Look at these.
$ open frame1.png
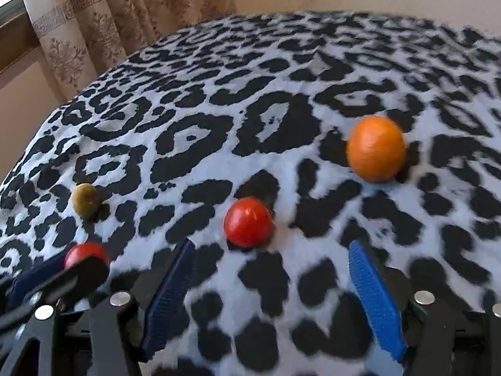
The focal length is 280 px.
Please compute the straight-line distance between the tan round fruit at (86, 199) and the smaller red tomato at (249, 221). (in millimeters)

139

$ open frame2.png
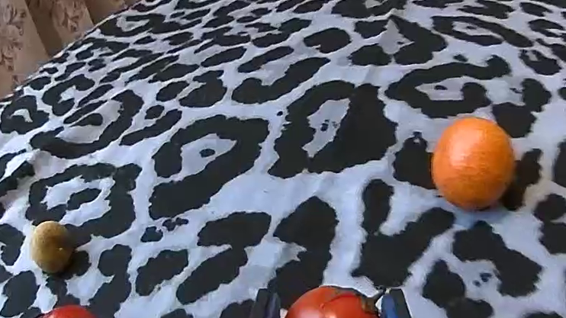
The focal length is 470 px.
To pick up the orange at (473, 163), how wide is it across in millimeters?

36

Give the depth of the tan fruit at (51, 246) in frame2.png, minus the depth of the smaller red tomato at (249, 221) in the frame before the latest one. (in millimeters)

70

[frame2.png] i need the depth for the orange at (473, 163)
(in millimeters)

188

